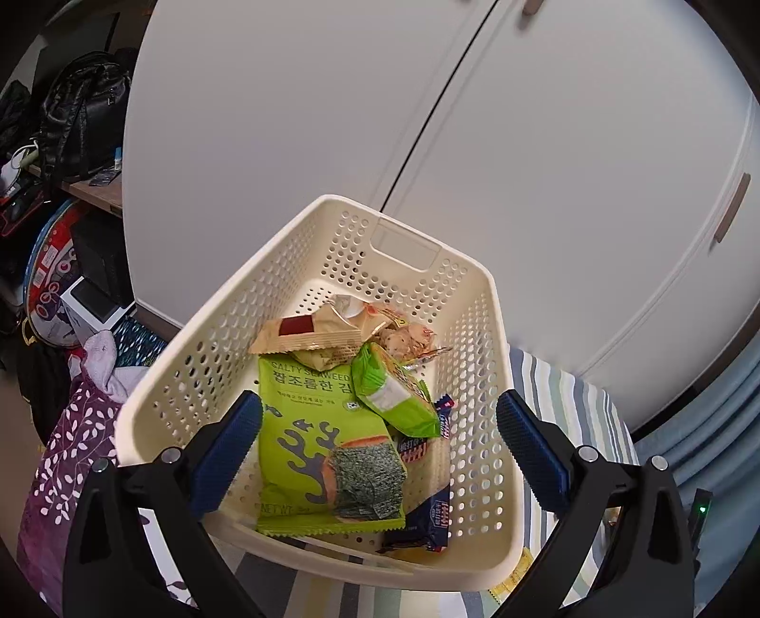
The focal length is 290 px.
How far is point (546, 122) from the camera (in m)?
0.223
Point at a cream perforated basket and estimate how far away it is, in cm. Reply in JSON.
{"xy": [344, 247], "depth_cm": 31.6}
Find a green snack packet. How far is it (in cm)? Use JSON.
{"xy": [384, 385], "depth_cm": 19.4}
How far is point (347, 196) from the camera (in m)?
0.321
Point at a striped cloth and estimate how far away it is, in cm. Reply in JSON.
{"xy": [582, 408], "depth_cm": 39.4}
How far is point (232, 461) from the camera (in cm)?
7.8
